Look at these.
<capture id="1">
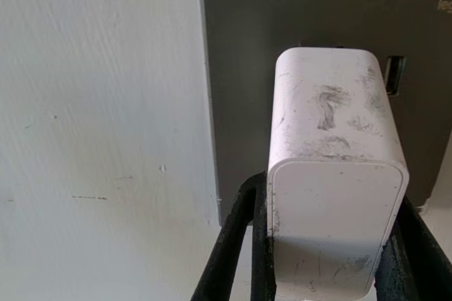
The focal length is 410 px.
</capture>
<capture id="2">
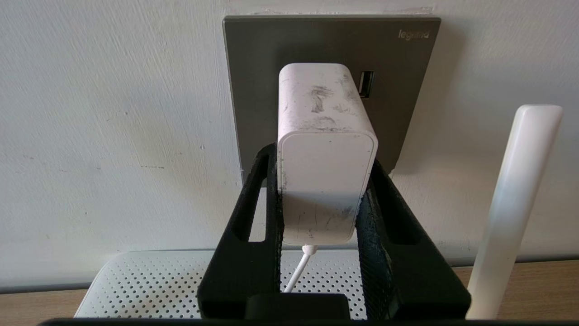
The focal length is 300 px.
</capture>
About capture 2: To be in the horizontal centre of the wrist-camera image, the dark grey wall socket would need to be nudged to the left.
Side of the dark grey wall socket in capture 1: right.
